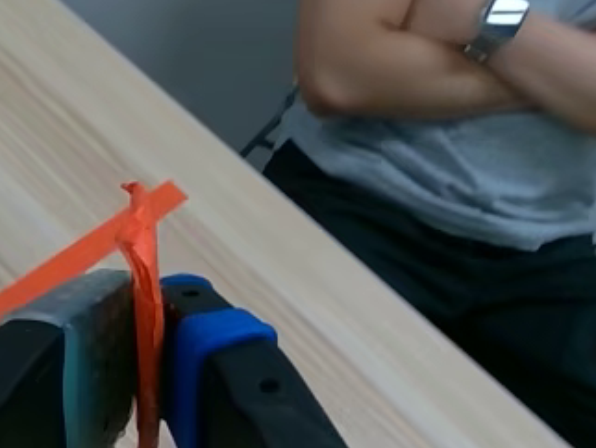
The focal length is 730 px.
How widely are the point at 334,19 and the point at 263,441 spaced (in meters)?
0.654

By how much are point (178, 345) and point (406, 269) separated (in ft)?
2.351

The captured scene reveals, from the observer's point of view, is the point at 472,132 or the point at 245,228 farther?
the point at 472,132

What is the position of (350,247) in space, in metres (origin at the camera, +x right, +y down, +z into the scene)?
(0.055, 0.026, 0.793)

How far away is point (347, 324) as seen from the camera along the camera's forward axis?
1.646ft

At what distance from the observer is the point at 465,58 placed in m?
0.717

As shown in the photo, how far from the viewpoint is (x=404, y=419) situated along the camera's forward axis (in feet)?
1.556

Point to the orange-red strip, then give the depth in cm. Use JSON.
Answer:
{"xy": [145, 308], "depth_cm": 11.5}

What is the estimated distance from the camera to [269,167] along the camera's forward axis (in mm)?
892

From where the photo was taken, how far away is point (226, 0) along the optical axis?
0.992 metres

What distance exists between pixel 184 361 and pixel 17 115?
1.441ft

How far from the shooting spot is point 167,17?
0.997 meters

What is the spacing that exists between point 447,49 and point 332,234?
0.218 meters

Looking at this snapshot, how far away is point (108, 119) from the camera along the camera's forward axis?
52.6cm

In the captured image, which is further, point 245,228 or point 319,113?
point 319,113

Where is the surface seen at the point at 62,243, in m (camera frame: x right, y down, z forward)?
(-0.150, 0.012, 0.448)

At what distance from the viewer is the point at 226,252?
1.630 ft

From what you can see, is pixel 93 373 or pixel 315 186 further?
pixel 315 186
